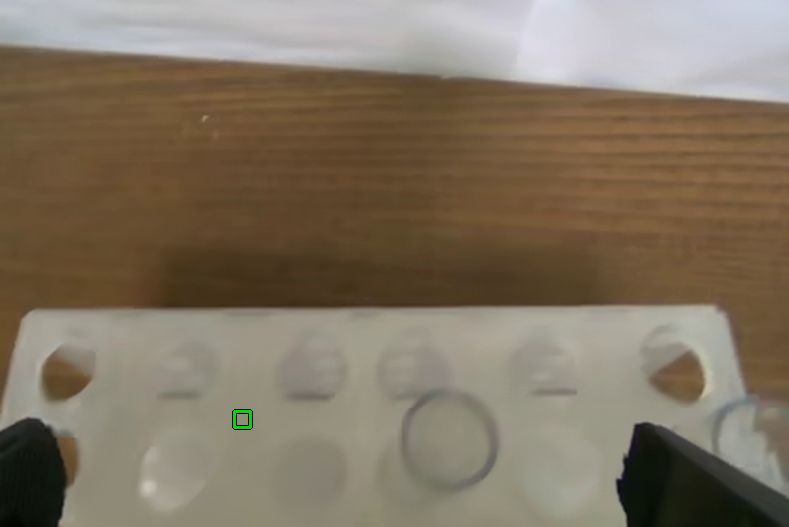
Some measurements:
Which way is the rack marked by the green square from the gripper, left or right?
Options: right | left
left
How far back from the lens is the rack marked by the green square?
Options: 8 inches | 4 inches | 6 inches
6 inches
